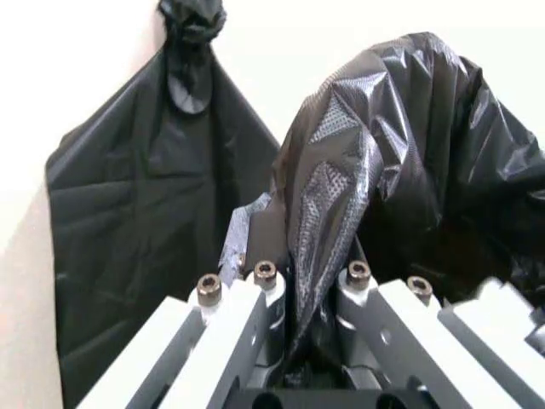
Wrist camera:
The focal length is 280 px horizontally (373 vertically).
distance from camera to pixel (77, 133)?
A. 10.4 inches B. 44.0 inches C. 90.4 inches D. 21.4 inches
A.
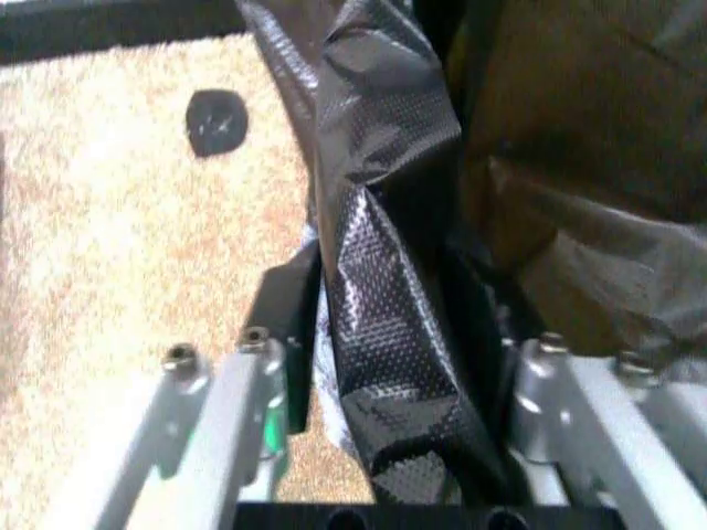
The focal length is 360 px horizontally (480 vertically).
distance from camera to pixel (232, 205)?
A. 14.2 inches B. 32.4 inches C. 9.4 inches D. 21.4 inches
A.
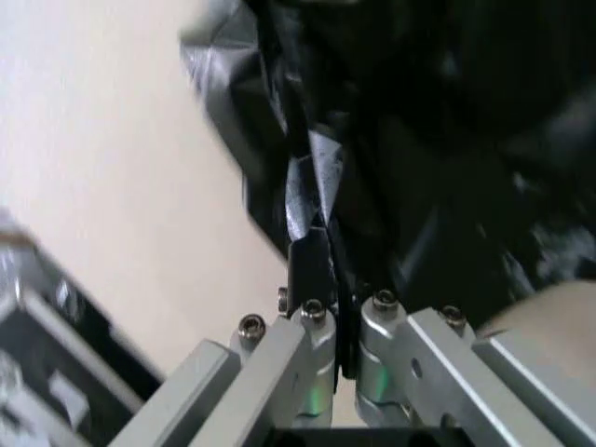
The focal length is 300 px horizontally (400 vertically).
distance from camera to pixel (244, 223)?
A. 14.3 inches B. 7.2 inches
A.
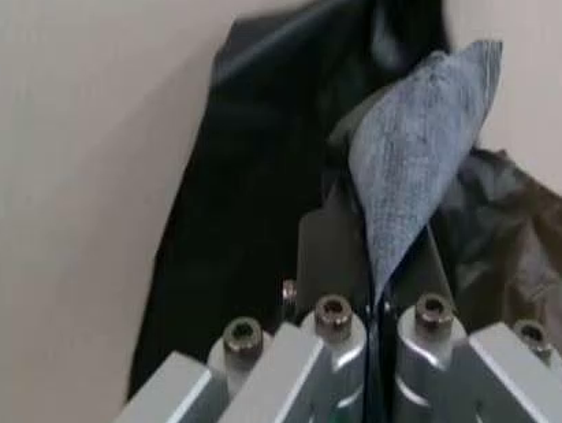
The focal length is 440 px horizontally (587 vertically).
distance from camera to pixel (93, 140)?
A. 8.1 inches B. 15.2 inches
B.
